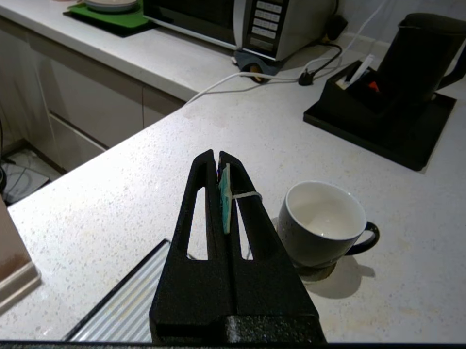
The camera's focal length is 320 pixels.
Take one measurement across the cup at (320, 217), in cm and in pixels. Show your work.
True span ≈ 9.6 cm
Endpoints: (303, 181), (340, 257)
Span in pixels = √((340 - 303)² + (257 - 181)²) = 85 px
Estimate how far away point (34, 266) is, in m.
0.382
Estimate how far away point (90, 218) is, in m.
0.446
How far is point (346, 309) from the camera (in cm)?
38.0
